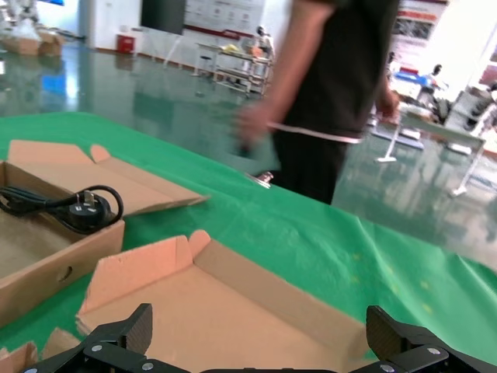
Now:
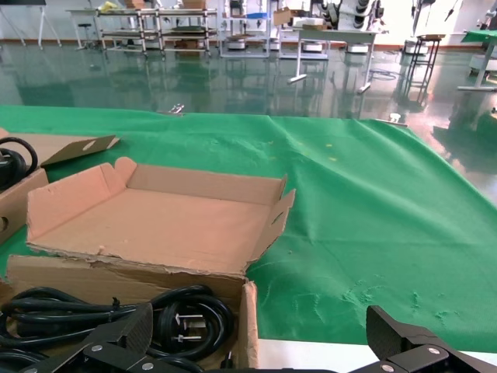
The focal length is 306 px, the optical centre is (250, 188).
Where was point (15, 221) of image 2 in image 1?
[78, 271]
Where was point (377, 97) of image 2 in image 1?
[468, 204]
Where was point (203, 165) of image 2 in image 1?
[277, 262]
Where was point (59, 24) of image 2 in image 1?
[186, 52]
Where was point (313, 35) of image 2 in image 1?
[415, 123]
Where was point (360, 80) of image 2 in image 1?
[454, 180]
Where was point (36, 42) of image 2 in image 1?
[162, 61]
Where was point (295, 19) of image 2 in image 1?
[401, 103]
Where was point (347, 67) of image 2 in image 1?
[441, 162]
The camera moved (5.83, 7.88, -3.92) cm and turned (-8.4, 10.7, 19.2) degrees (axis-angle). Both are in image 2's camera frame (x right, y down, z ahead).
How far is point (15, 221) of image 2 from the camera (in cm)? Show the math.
In image 1: (78, 271)
Lens distortion: small
Corrected for the turn = (78, 271) rotated by (8.4, -10.7, -19.2) degrees = (39, 297)
Parallax in y = 297 - 221 = 76 px
Pixels from centre = 297 - 188 = 109 px
Depth = (focal length * move down - pixels from centre * move ahead) / parallax = (306 * 7.88 - 109 * (-3.92)) / 76 = (2411.28 - (-427.28)) / 76 = 2838.56 / 76 = 37.3 cm
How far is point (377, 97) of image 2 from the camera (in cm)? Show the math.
In image 1: (468, 204)
Lens distortion: small
Corrected for the turn = (468, 204) rotated by (8.4, -10.7, -19.2) degrees = (382, 103)
Parallax in y = 103 - 97 = 6 px, too small to triangulate
Depth ≈ 309.5 cm
